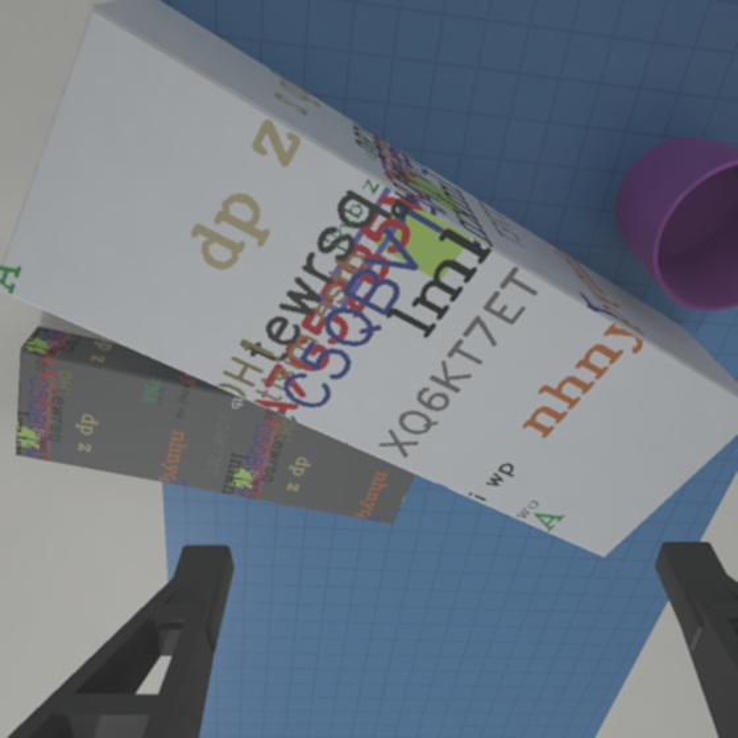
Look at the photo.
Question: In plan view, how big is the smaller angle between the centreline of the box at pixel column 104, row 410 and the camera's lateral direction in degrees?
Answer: 17 deg

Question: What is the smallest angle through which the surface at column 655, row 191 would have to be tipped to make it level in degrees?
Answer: 86 deg

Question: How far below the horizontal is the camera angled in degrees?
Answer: 58 deg

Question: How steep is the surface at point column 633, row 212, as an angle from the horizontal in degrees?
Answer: 85 deg

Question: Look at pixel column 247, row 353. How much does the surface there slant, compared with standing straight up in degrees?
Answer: 90 deg

